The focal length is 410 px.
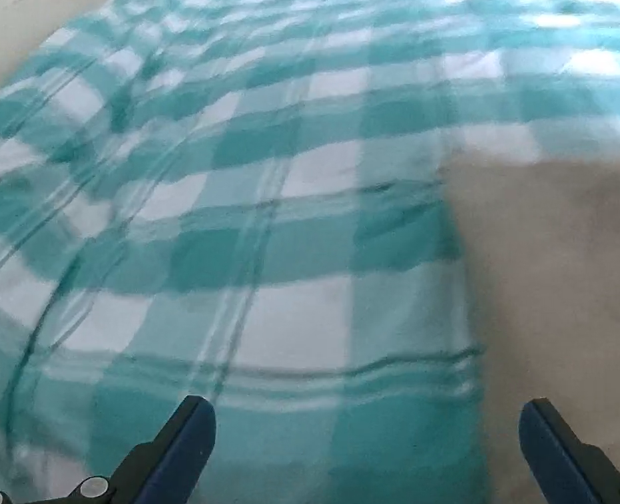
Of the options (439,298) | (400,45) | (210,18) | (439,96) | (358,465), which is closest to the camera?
(358,465)

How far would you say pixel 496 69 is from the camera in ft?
1.429

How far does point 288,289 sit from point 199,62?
608 millimetres

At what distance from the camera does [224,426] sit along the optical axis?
22.8 centimetres

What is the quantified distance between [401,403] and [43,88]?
0.658m

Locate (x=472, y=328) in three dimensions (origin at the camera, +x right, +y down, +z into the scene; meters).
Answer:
(0.097, 0.045, 0.229)

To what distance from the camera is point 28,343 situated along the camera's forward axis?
32.2 cm

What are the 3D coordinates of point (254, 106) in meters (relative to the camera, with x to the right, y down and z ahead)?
(-0.077, -0.193, 0.522)

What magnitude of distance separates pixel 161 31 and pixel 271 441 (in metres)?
0.945

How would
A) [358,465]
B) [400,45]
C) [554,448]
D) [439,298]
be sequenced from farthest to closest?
[400,45] > [439,298] > [358,465] > [554,448]

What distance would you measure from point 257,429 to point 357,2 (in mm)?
837

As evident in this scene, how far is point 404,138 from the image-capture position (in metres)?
0.392

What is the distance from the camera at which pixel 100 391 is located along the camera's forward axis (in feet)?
0.855

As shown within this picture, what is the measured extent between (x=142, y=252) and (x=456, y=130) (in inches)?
13.19

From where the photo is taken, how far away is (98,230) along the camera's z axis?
1.505 feet

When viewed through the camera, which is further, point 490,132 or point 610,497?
point 490,132

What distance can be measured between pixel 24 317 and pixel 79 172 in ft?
0.866

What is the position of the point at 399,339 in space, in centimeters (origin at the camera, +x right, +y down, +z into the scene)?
(5.5, 5.4, 24.6)

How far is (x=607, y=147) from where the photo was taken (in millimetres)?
306

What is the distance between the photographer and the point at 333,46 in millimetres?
596

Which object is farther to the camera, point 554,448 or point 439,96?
point 439,96

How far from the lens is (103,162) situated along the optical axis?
572 mm

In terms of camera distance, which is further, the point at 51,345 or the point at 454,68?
the point at 454,68
